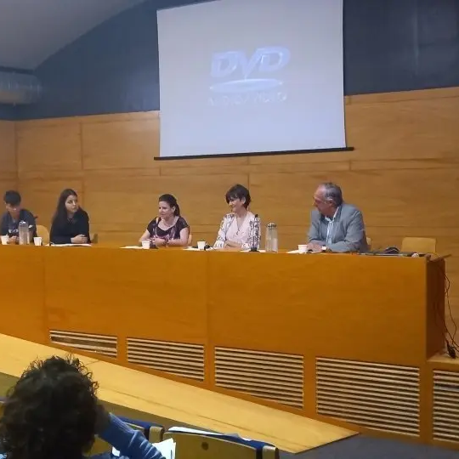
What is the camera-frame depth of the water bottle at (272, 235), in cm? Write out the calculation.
Edge pixels: (271, 222), (271, 252)
Real span parallel to the image plane ≈ 20.3 cm
Span in the image = 252 − 222 = 30 px
Focal length ≈ 790 px
Distance from the camera = focal length × real span ÷ span in the image = 790 × 20.3 ÷ 30 = 534.6 cm
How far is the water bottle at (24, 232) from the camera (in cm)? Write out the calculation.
Edge pixels: (23, 220), (25, 244)
Real span parallel to the image plane ≈ 19.3 cm
Span in the image = √((25 − 23)² + (244 − 220)²) = 24 px
Distance from the camera = focal length × real span ÷ span in the image = 790 × 19.3 ÷ 24 = 635.3 cm
